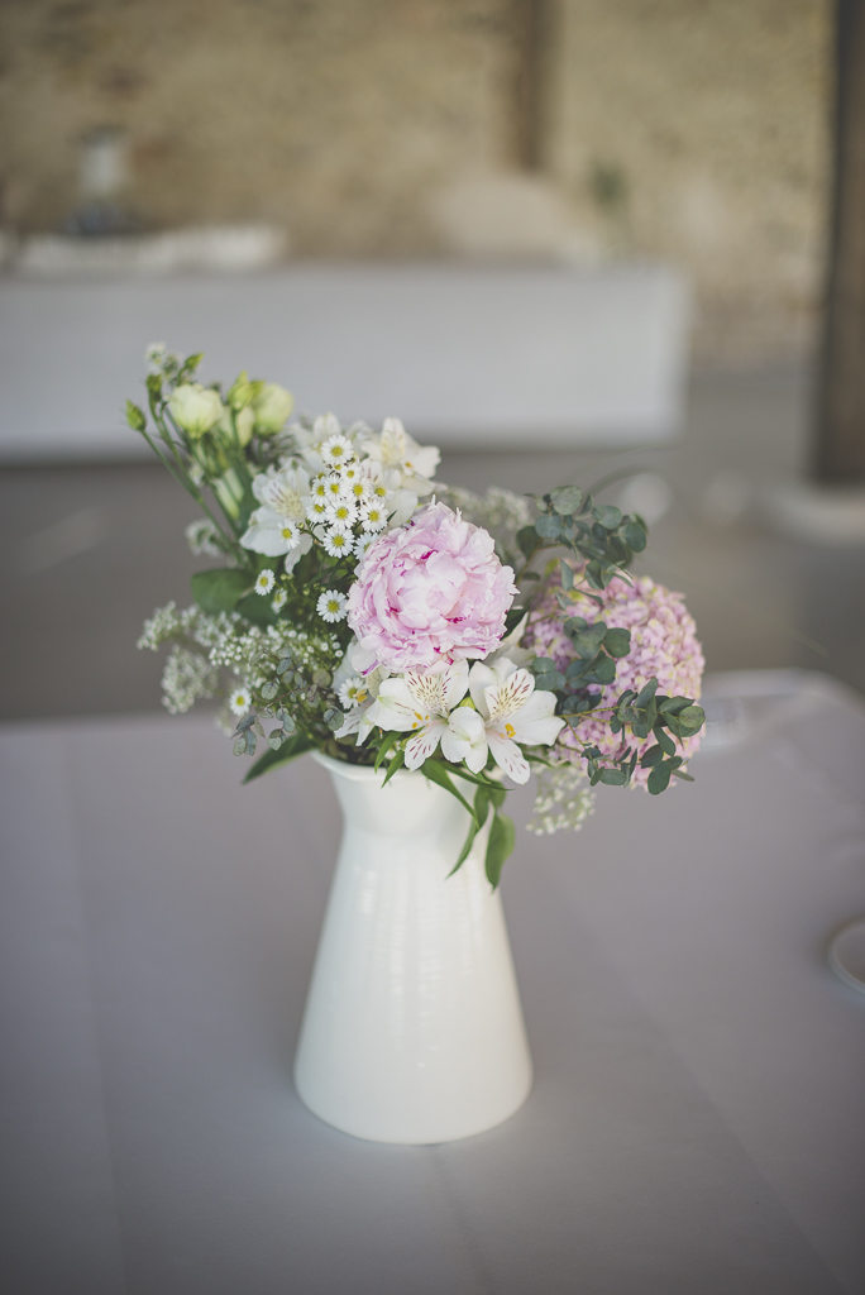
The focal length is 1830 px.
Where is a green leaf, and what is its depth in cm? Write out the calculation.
Pixel: (498, 847)
Edges: (492, 887), (505, 815)
Apparent size = √((505 - 492)² + (887 - 815)²) = 73 px
Physical size ≈ 4.2 cm
Distance from the camera = focal length × physical size / apparent size = 1830 × 4.2 / 73 = 105.3 cm
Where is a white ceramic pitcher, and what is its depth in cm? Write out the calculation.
Pixel: (411, 973)
Edges: (395, 774), (423, 1140)
Apparent size = √((423 - 395)² + (1140 - 774)²) = 367 px
Physical size ≈ 21.5 cm
Distance from the camera = focal length × physical size / apparent size = 1830 × 21.5 / 367 = 107.2 cm
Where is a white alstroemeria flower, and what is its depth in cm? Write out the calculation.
Pixel: (512, 713)
Edges: (495, 662), (527, 780)
Apparent size = √((527 - 495)² + (780 - 662)²) = 122 px
Physical size ≈ 6.6 cm
Distance from the camera = focal length × physical size / apparent size = 1830 × 6.6 / 122 = 99.0 cm
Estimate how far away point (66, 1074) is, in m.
1.14
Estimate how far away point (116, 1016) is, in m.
1.19
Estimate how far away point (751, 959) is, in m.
1.26
